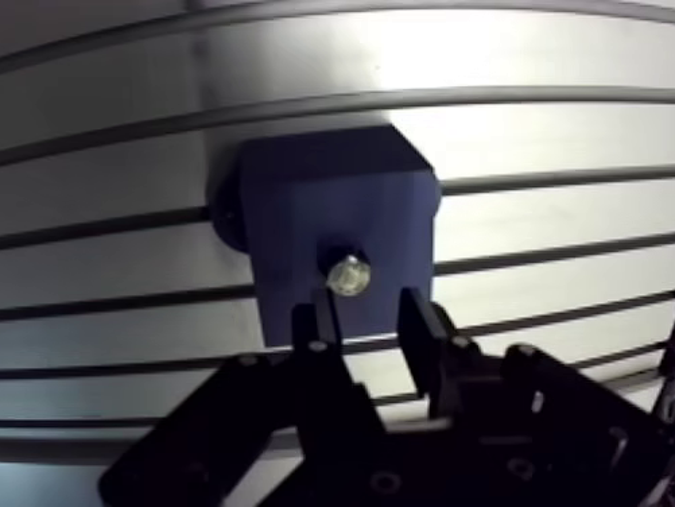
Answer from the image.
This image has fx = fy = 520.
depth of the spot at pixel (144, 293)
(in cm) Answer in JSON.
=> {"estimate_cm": 28.2}
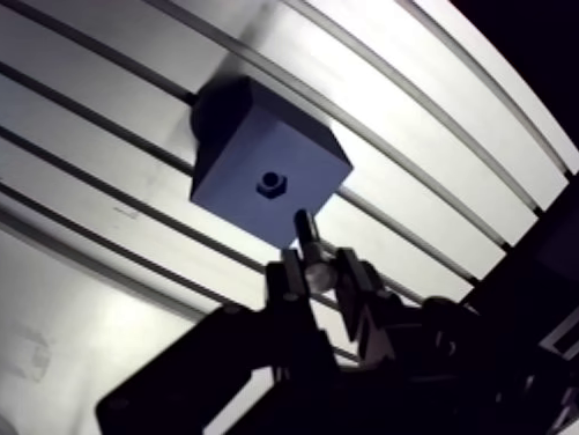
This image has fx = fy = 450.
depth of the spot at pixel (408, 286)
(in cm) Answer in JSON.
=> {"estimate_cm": 42.5}
